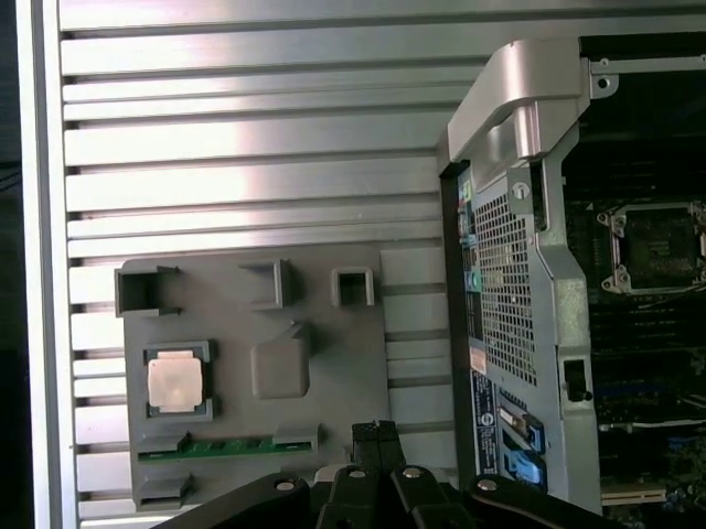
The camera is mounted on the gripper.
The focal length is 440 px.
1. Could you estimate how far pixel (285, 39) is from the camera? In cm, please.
38.4 centimetres.
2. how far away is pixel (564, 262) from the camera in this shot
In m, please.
0.215 metres.
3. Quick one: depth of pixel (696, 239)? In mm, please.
359 millimetres.
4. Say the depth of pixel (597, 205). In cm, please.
36.1 centimetres.
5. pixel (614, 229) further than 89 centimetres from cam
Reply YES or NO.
NO.
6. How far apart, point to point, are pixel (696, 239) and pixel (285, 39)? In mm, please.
389 millimetres.
